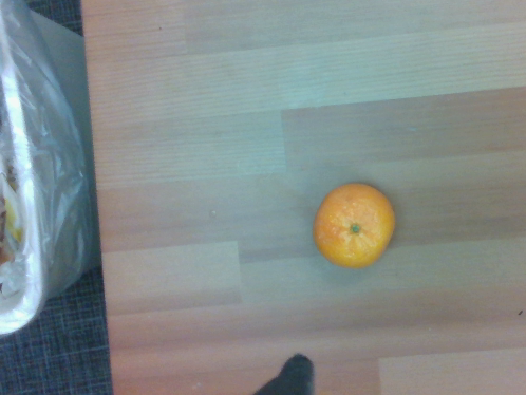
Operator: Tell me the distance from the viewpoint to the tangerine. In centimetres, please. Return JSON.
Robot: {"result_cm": 38.6}
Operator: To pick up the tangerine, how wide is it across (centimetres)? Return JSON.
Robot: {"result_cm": 4.7}
